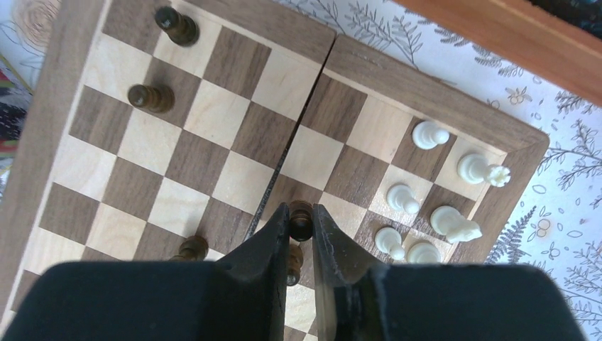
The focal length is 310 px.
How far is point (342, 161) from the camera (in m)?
0.18
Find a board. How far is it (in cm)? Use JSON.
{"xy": [213, 117], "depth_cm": 17.4}
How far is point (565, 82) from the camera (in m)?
0.19
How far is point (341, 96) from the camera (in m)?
0.17
